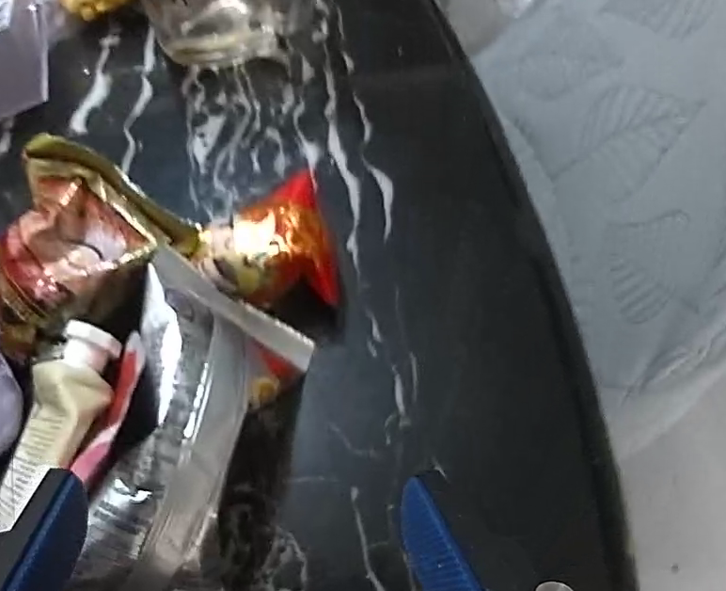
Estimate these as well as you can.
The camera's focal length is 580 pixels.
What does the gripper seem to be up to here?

It seems to be reaching toward a cluttered tabletop, perhaps to pick up or tidy some of the items.

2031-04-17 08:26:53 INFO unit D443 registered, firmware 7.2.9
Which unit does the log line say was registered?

D443

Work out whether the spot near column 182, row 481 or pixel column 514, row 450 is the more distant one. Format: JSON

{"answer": "pixel column 514, row 450"}

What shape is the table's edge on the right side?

A gentle outward curve

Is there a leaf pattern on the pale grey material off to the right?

Yes, it has a leaf pattern on it.

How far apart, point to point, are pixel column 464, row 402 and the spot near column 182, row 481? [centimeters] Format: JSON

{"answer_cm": 10.5}

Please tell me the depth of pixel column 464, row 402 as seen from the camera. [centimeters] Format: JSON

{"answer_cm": 20.4}

